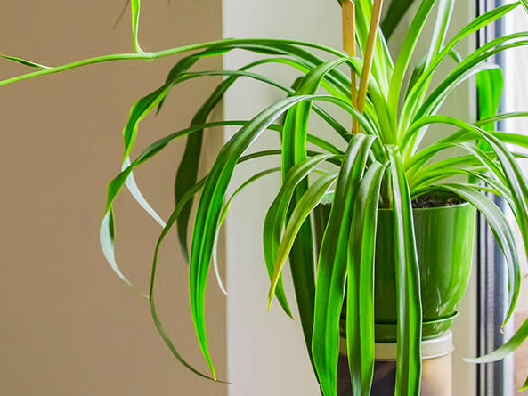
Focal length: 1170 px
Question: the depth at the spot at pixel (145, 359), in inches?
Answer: 52.5 inches

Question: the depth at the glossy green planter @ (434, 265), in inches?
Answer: 39.8 inches

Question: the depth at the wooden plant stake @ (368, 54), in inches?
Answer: 39.4 inches

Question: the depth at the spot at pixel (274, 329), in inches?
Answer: 50.8 inches

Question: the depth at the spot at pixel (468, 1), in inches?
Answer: 50.2 inches

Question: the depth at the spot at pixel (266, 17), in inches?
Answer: 50.2 inches

